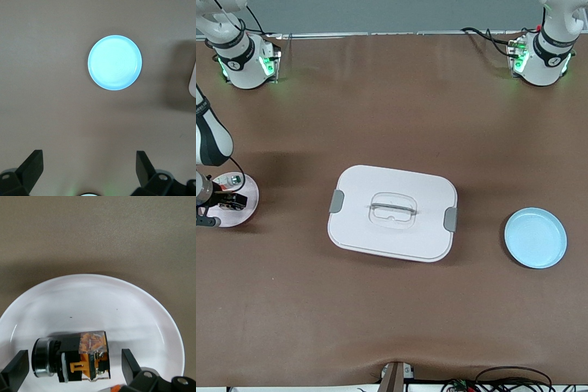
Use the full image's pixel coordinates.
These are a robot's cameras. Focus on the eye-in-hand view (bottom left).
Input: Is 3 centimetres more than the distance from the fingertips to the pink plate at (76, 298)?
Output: no
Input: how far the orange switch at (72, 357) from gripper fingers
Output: About 3.5 centimetres from the orange switch at (72, 357).
